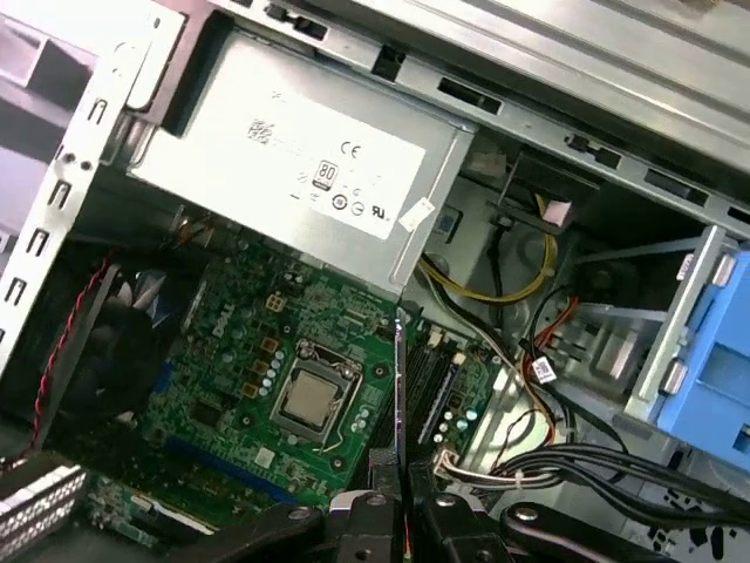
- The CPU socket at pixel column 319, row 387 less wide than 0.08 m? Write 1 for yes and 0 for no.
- 1
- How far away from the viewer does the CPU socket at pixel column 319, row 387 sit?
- Looks like 13 in.
